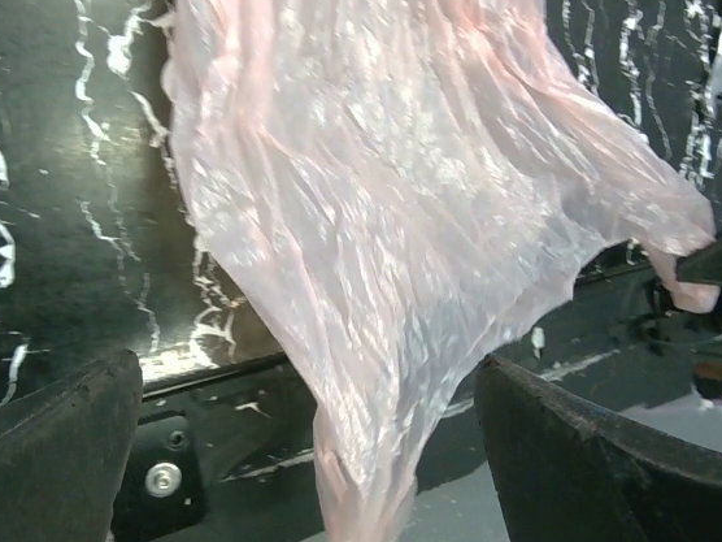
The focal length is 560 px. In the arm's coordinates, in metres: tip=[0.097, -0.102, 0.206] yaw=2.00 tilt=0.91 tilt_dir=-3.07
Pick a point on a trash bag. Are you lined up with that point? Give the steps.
Trash bag: at (414, 177)
Going straight down, the gripper lands at: (171, 314)
Error right in the image ≈ 0.142 m
Error up in the image ≈ 0.085 m
Image right, in the arm's axes = (cos(yaw), sin(yaw)) = (cos(2.00), sin(2.00)) = (-0.416, 0.909)
Image up, in the arm's axes = (-sin(yaw), cos(yaw)) = (-0.909, -0.416)
Move = error right · image right + error up · image up = 0.142 · (-0.416, 0.909) + 0.085 · (-0.909, -0.416) = (-0.136, 0.094) m
Target = tip + move = (0.097, -0.102) + (-0.136, 0.094) = (-0.039, -0.008) m
Distance to move = √((-0.136)² + 0.094²) = 0.165 m
Lined up (within 0.02 m)? 0.165 ≥ 0.02, so no
